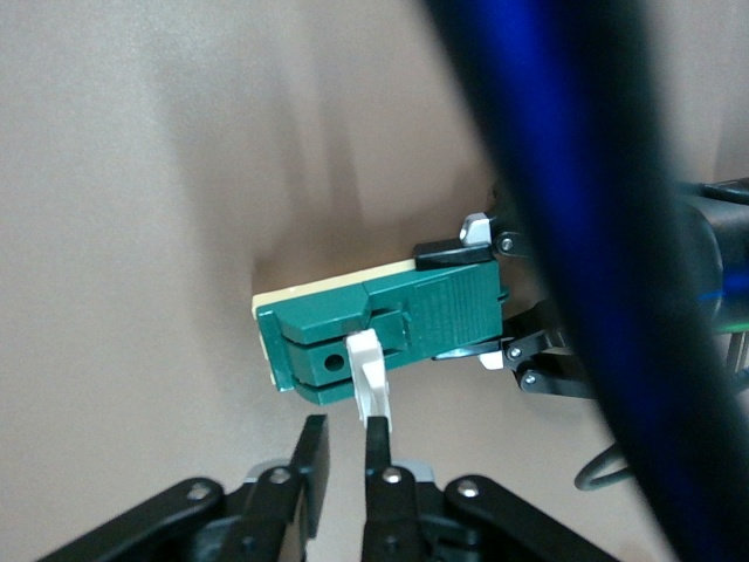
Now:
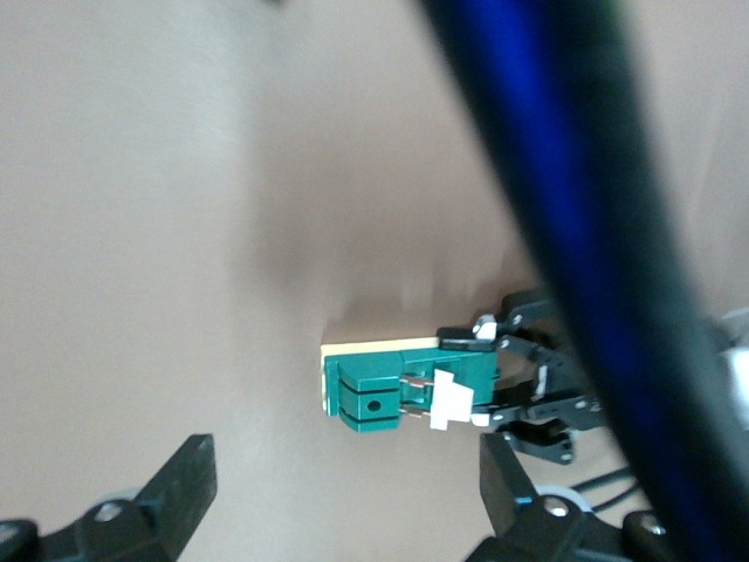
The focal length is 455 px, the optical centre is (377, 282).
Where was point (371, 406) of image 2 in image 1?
[330, 364]
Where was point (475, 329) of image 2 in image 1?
[462, 235]
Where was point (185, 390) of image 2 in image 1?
[75, 393]
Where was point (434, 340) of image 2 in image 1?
[409, 262]
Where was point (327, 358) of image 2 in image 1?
[259, 309]
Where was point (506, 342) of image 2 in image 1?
[507, 242]
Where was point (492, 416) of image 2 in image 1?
[506, 352]
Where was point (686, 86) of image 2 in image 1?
out of view
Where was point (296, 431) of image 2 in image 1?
[248, 422]
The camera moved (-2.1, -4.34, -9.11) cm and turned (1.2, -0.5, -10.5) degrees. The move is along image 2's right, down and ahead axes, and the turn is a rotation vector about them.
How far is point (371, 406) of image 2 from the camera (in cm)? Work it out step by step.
Same point in image 1: (330, 364)
Lens distortion: small
With the camera's turn undone = (330, 364) rotated by (-1.2, 0.5, 10.5) degrees = (319, 364)
Shift in x = 319 - 371 = -52 px
Pixels from centre = 319 - 377 = -58 px
Depth = (focal length · move right - pixels from centre · move ahead) / shift = (455 · (-2.1) - (-58) · (-9.11)) / (-52) = (-955.5 - 528.38) / (-52) = -1483.88 / (-52) = 28.5 cm
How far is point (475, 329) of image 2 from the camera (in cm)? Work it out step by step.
Same point in image 1: (462, 235)
Lens distortion: small
With the camera's turn undone = (462, 235) rotated by (-1.2, 0.5, 10.5) degrees = (472, 261)
Shift in y = 261 - 329 = -68 px
Pixels from centre = 261 - 282 = -21 px
Depth = (focal length · move down - pixels from centre · move ahead) / shift = (455 · (-4.34) - (-21) · (-9.11)) / (-68) = (-1974.7 - 191.31) / (-68) = -2166.01 / (-68) = 31.9 cm
